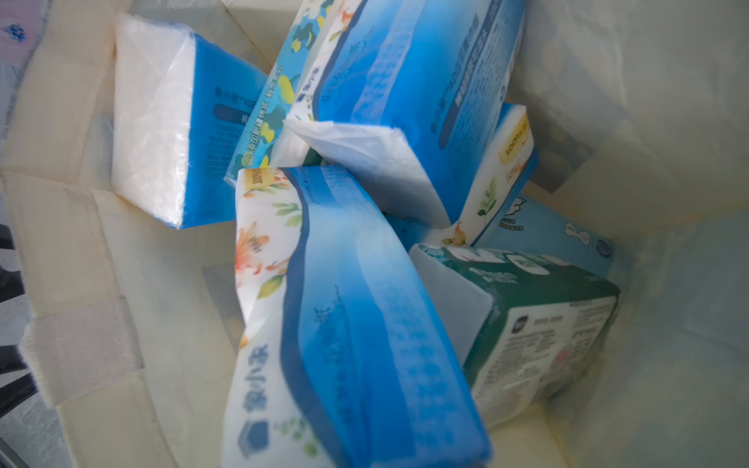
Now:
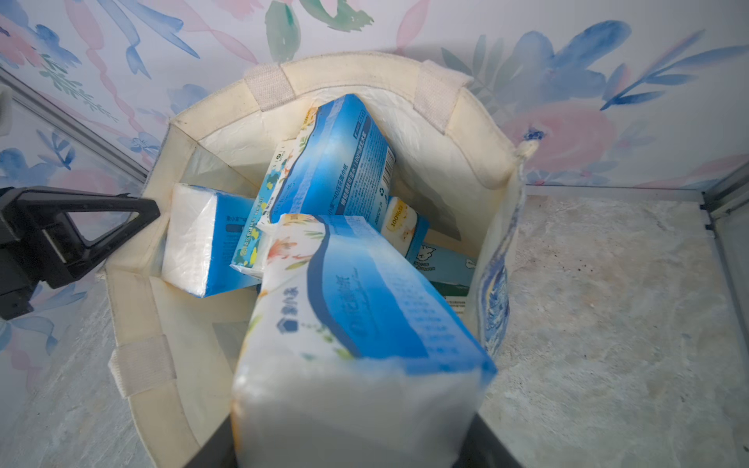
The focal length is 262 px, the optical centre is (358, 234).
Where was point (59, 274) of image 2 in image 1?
moved
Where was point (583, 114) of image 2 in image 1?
out of view
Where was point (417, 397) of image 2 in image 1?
moved
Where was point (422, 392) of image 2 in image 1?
moved
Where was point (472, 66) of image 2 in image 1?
out of view
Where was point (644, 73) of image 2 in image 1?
out of view
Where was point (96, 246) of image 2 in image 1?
moved
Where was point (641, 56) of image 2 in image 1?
out of view
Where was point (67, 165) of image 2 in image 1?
out of view
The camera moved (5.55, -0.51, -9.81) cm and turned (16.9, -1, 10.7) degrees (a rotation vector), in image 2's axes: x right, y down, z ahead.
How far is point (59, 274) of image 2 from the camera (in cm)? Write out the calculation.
In image 1: it moved, so can't triangulate
Estimated depth ≈ 20.4 cm
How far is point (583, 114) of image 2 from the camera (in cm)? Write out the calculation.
In image 1: out of view, so can't triangulate
Estimated depth ≈ 33.0 cm
